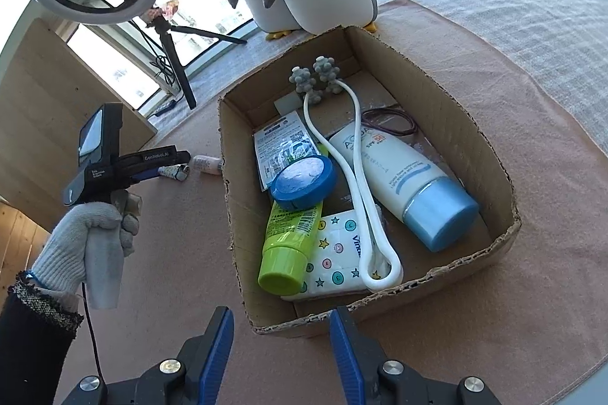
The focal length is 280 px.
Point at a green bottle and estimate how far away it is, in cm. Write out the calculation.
Pixel: (290, 239)
Endpoints: (265, 242), (312, 251)
Apparent size = sqrt((312 - 265)**2 + (251 - 242)**2) = 48 px
True size ~ 3.1 cm
Distance from the camera = focal length * true size / apparent size = 280 * 3.1 / 48 = 18.1 cm
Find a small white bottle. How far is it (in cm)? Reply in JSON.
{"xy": [410, 186], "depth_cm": 15.7}
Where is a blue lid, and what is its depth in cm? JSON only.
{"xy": [441, 212], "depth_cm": 13.8}
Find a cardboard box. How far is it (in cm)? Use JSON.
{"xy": [383, 78], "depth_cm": 23.2}
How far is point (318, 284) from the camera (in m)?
0.176
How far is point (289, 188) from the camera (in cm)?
19.4
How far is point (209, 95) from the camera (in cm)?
45.1
